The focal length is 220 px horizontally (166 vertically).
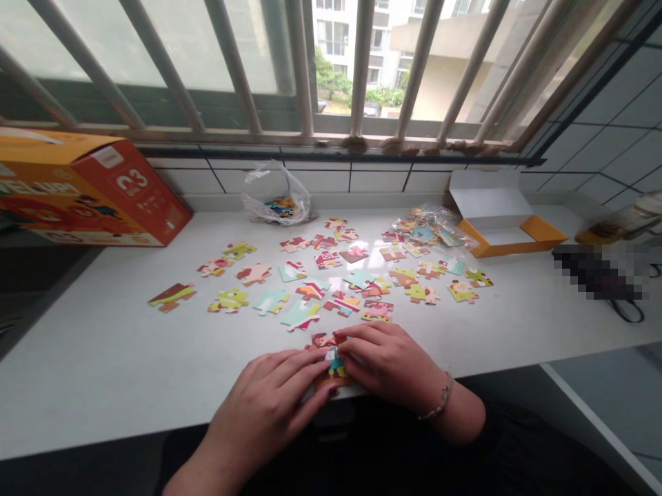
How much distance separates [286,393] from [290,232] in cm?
39.5

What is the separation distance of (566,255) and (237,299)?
0.747 m

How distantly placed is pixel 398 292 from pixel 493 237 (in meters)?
0.349

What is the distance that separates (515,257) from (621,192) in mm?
424

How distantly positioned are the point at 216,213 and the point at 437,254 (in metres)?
0.553

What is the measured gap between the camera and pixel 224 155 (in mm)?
489

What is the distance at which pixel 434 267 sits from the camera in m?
0.451

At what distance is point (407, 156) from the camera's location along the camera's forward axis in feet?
1.629

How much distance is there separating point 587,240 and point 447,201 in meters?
0.370

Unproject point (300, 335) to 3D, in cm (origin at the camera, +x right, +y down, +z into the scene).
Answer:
(-4.5, 18.3, 35.6)

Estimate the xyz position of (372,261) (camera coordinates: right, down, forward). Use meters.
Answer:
(0.094, 0.038, 0.470)

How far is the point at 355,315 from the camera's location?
37.8 centimetres

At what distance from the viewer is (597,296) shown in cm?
41.7

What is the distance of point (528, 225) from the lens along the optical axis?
21.06 inches

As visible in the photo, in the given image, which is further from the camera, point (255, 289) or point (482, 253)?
point (482, 253)

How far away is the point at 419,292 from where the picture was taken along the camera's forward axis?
405 millimetres

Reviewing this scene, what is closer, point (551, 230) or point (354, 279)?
point (354, 279)

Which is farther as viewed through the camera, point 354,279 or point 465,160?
point 465,160

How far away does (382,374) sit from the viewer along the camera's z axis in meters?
0.260

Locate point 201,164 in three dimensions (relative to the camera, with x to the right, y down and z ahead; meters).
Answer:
(-0.260, -0.230, 0.504)

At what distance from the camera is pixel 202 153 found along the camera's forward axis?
0.483 metres
